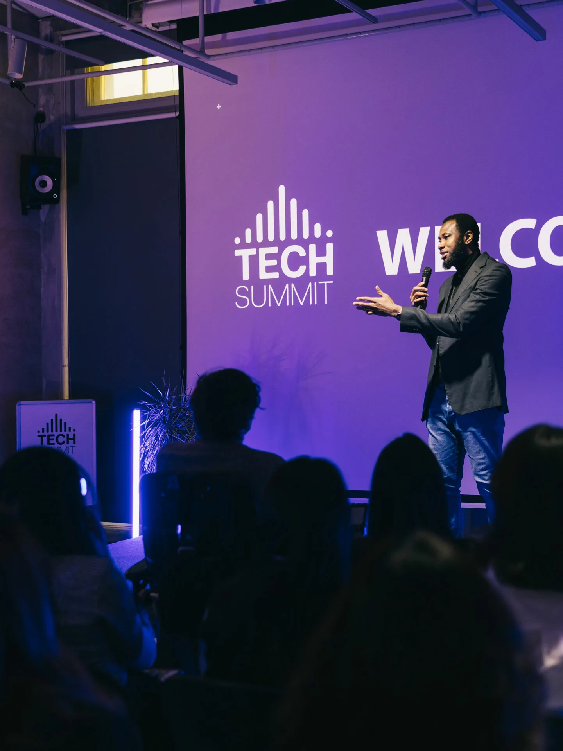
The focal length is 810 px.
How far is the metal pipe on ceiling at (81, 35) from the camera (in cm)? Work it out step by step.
Edge pixels: (59, 40), (98, 33)
Actual size ≈ 32.4 cm
Apparent size = sqrt((98 - 59)^2 + (40 - 33)^2) = 40 px
Distance from the camera = focal length * actual size / apparent size = 810 * 32.4 / 40 = 656.1 cm
